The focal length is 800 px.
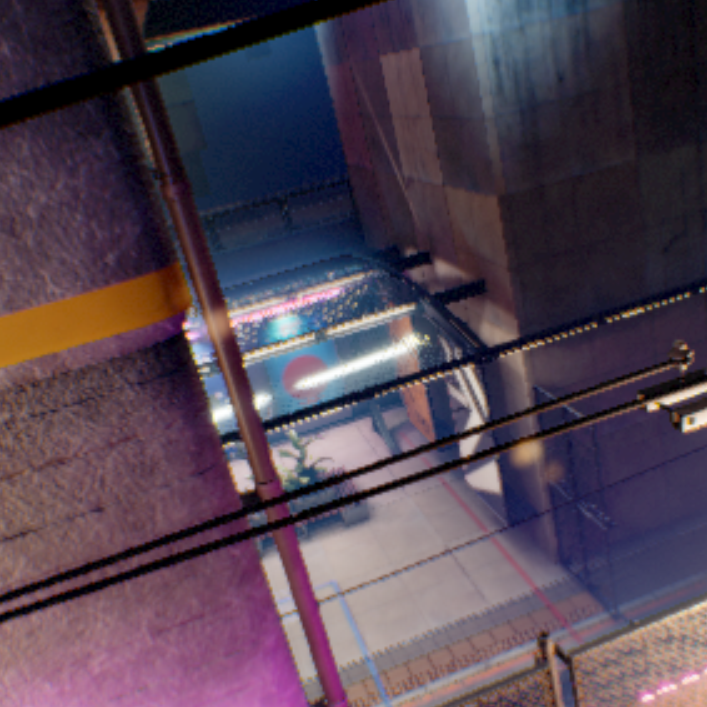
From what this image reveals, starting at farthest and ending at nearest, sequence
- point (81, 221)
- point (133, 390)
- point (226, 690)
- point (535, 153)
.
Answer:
1. point (535, 153)
2. point (226, 690)
3. point (133, 390)
4. point (81, 221)

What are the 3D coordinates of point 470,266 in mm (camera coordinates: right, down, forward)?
(2778, -1998, 18678)

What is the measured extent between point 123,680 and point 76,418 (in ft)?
7.26

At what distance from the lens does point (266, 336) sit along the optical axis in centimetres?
2796

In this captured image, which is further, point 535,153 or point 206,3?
point 206,3

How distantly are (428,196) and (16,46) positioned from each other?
1592 centimetres

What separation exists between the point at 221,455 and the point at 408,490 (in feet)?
60.6

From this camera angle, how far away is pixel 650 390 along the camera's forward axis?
4197 mm

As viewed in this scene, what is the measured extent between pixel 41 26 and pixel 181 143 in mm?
42388

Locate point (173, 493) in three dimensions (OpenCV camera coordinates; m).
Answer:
(-1.31, 1.04, 5.92)

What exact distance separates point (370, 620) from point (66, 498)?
1432 cm

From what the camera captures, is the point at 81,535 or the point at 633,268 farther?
the point at 633,268

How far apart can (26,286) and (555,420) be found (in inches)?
571

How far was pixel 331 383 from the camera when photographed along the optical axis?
1144 inches

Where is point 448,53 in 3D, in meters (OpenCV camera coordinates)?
(1.95, -6.00, 16.40)

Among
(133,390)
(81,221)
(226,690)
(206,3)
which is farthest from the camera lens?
(206,3)

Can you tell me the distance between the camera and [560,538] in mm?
18906

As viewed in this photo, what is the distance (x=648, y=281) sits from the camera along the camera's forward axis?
17572 millimetres

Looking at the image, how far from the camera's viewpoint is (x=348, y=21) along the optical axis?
73.4 feet

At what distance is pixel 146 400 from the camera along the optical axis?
568 cm

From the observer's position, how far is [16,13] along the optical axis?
4.83 m

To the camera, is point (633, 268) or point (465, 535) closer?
point (633, 268)

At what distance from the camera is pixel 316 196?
4435 cm
